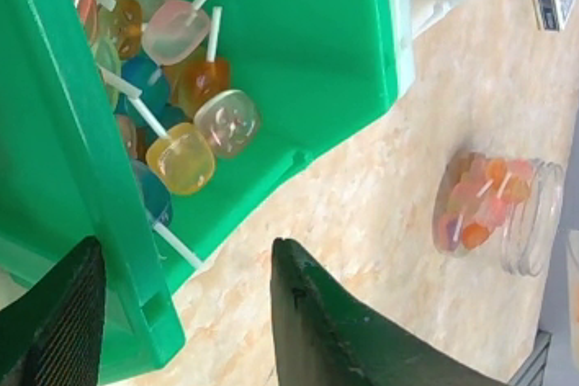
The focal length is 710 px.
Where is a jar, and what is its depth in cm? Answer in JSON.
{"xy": [498, 201], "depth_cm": 48.3}
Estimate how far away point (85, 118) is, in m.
0.13
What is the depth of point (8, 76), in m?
0.14
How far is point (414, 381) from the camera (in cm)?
7.7
